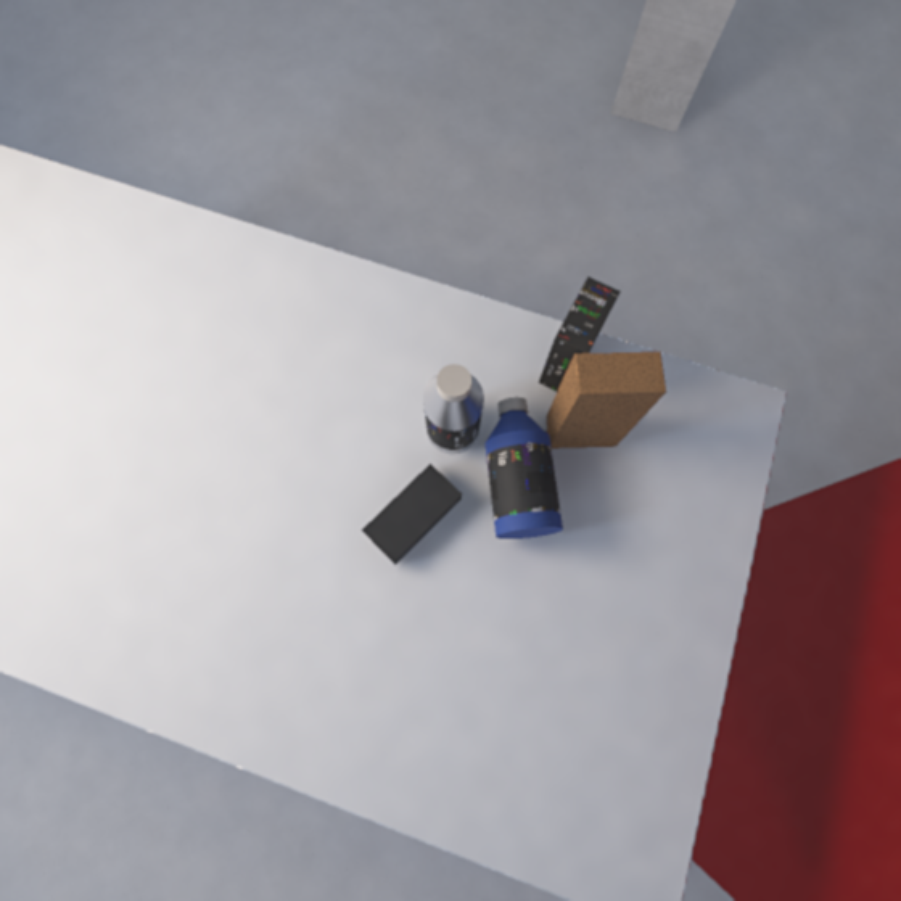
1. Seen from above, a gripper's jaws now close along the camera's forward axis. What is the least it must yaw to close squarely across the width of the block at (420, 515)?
45 degrees
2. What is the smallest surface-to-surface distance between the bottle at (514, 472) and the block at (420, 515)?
1 in
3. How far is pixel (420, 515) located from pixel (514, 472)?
4 in
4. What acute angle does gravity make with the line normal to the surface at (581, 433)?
90 degrees
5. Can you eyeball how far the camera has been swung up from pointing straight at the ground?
17 degrees
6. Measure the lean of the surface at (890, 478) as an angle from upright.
0 degrees
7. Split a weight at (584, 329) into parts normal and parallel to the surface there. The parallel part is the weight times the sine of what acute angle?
0 degrees
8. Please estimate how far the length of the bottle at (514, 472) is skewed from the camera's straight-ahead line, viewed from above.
7 degrees
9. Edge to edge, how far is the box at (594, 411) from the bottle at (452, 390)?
3 in
